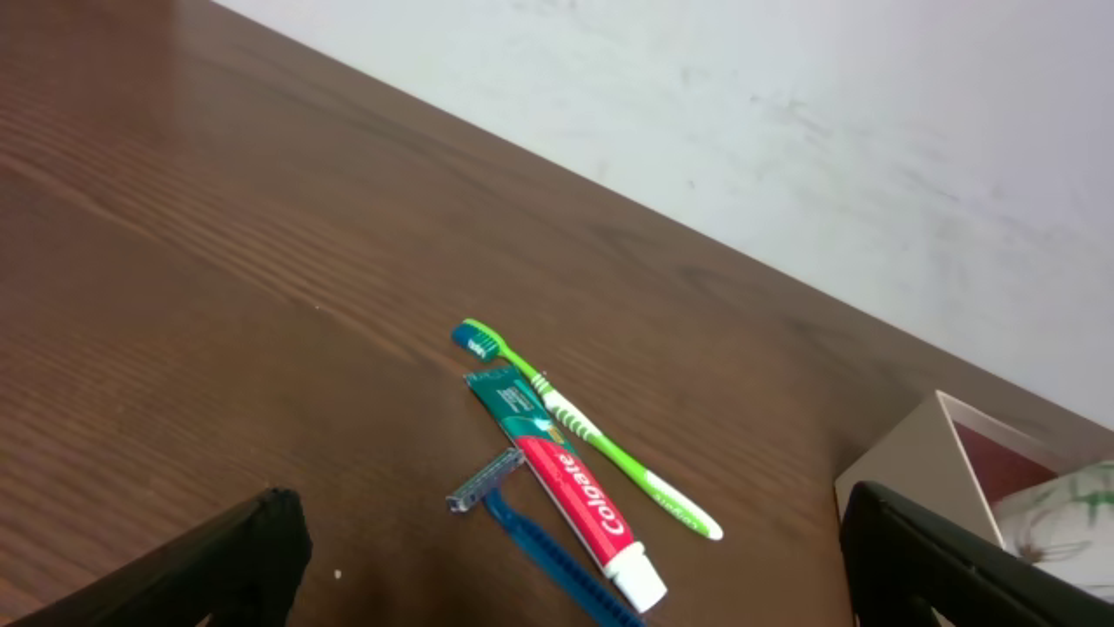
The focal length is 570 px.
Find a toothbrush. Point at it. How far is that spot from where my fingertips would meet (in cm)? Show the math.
Where the fingertips would meet: at (556, 515), depth ~ 9.5 cm
Toothbrush: at (474, 333), depth ~ 33.3 cm
Forward = object depth - fingertip depth = 33.3 - 9.5 = 23.8 cm
Right of the fingertips ~ -5.1 cm
Down from the fingertips ~ -2.3 cm
Total distance = sqrt(forward**2 + right**2 + down**2) = sqrt(23.8**2 + (-5.1)**2 + (-2.3)**2) = 24.4 cm
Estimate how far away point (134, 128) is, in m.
0.377
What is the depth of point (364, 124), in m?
0.503
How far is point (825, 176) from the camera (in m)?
0.541
